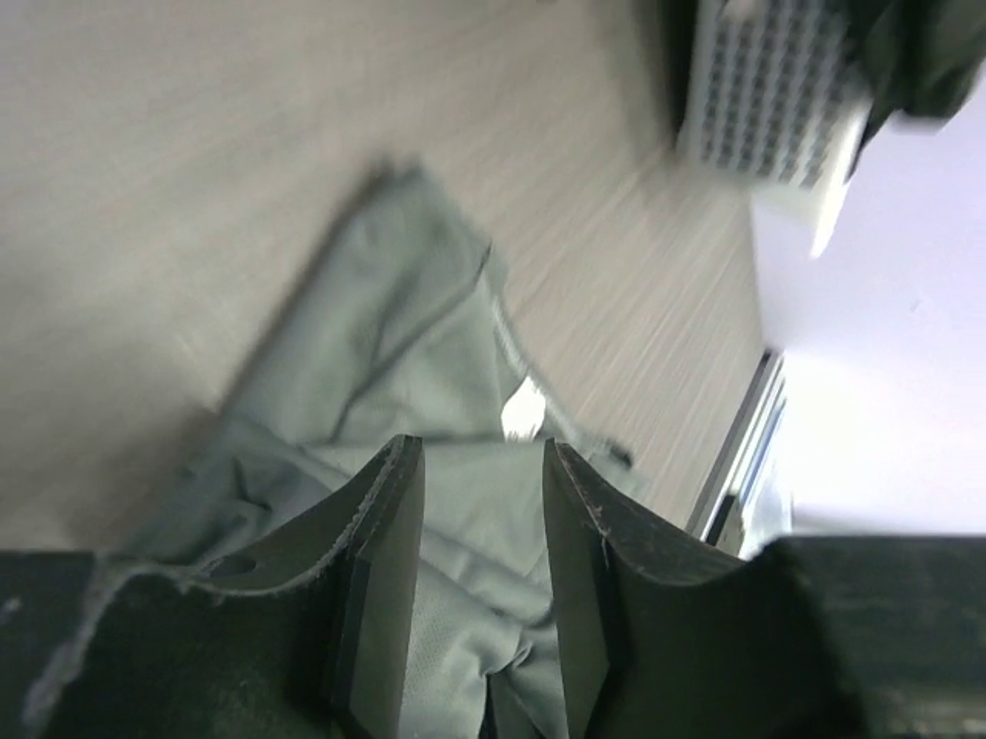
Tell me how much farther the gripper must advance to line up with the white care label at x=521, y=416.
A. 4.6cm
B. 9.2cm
B
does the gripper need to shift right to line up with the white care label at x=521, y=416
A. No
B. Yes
B
